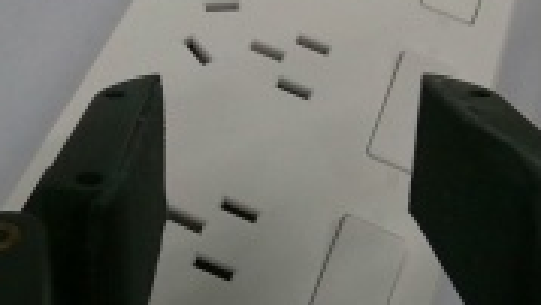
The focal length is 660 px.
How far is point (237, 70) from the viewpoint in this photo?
0.147 metres

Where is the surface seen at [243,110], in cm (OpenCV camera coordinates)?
(-0.6, -0.9, 14.3)

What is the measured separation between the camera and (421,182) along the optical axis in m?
0.103

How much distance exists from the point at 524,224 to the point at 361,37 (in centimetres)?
8.5

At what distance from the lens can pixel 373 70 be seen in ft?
0.497

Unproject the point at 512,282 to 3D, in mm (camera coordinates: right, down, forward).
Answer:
(29, 16, 81)

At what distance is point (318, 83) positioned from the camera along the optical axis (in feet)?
0.487

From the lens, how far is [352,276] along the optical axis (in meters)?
0.131

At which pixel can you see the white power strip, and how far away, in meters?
(318, 80), 0.149 meters

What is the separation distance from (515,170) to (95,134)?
5.3 centimetres

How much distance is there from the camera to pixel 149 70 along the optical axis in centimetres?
14.4

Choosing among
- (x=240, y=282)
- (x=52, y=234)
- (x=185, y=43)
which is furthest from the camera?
(x=185, y=43)

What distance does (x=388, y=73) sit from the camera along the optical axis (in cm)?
15.2

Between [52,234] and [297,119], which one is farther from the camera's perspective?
[297,119]

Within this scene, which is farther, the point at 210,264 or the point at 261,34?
the point at 261,34

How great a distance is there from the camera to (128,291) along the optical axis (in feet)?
0.255

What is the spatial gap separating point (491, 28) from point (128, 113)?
104mm

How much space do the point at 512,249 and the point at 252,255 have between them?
0.060 m
